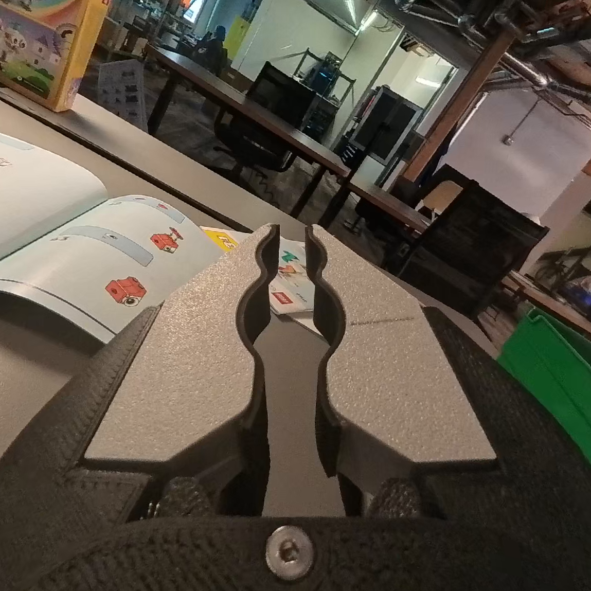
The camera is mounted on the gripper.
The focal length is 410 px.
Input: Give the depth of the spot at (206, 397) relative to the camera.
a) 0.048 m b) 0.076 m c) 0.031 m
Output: b) 0.076 m
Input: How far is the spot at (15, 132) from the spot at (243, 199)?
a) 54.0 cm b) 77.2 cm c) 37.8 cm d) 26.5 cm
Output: d) 26.5 cm
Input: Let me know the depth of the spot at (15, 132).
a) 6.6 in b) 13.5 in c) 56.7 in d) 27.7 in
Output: b) 13.5 in
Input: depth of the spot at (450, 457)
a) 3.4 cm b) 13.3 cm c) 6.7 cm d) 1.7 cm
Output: c) 6.7 cm
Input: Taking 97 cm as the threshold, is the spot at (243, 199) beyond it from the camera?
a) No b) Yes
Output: a) No
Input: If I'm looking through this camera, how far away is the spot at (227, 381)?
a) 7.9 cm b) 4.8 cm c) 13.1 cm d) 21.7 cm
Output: a) 7.9 cm
